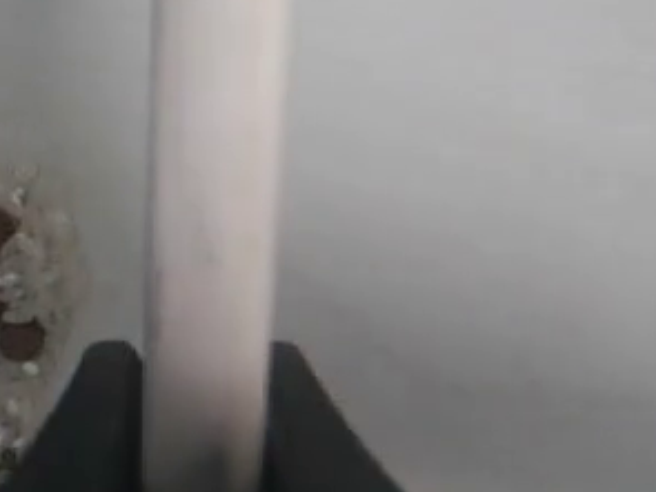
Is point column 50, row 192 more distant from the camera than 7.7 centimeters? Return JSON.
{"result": true}
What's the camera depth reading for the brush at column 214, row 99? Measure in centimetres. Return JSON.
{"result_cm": 8.1}
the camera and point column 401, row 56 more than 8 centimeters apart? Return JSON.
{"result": true}
